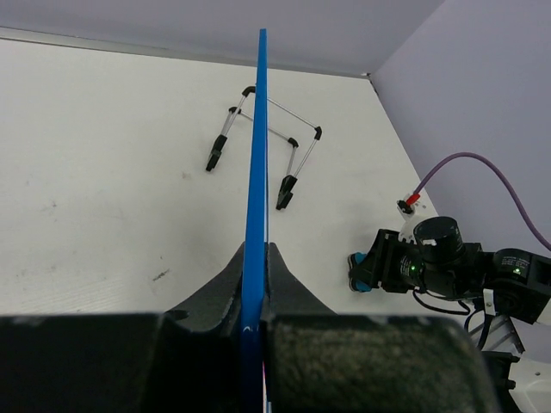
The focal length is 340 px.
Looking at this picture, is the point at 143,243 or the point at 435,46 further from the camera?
the point at 435,46

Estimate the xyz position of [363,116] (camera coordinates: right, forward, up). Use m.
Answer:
(0.236, 0.887, 0.246)

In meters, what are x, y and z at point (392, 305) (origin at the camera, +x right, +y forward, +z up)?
(0.233, 0.663, -0.188)

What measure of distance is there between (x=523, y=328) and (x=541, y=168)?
376 mm

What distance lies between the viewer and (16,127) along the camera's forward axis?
471 mm

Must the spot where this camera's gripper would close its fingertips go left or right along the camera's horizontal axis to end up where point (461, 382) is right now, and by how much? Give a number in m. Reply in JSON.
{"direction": "right", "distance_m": 0.022}

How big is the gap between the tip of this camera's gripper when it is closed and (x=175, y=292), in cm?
37.2

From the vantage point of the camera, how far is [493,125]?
77.9 centimetres

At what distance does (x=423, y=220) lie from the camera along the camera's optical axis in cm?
52.3

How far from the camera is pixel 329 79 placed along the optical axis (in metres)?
0.883

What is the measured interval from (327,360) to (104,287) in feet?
1.562

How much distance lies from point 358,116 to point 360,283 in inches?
18.06

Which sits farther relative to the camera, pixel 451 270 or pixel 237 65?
pixel 237 65

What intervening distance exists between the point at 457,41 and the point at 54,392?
1013 mm

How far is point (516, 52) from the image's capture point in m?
0.724

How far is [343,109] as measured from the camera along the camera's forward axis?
85.6 cm

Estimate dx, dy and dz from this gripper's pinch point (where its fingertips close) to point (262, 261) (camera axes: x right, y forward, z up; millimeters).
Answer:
(2, -47, 2)

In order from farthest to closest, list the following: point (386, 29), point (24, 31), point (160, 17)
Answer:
point (386, 29)
point (160, 17)
point (24, 31)

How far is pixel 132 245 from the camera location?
1.574 feet

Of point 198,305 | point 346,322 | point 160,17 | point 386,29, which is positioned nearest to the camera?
point 346,322

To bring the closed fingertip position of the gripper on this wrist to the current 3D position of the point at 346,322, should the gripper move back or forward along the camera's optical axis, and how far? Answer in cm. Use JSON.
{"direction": "back", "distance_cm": 11.6}

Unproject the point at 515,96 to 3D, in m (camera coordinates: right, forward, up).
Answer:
(0.532, 0.737, 0.250)

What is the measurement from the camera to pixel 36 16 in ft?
1.772

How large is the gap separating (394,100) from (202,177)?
0.676m

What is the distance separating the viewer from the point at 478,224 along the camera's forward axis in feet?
2.753

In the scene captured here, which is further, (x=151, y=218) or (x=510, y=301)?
(x=151, y=218)

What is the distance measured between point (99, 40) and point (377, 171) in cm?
64.1
